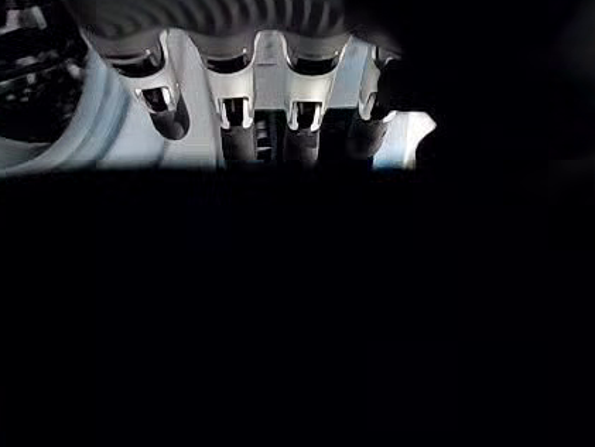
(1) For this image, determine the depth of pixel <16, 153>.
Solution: 38.2 cm
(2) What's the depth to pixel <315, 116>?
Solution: 15.1 cm
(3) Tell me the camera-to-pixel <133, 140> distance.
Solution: 34.7 cm
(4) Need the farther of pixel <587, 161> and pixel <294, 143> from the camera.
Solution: pixel <294, 143>
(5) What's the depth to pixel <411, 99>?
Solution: 5.3 cm
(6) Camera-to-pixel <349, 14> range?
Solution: 5.1 cm
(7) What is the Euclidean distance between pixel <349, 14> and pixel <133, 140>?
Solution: 32.8 cm
